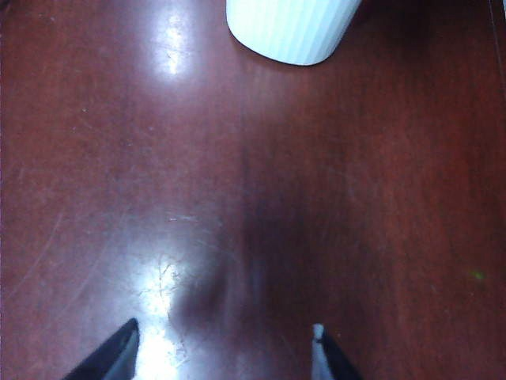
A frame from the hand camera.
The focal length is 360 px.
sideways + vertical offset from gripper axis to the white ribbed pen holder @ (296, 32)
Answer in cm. Right 3.0 cm; up 5.7 cm
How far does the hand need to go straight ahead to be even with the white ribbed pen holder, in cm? 17.7 cm
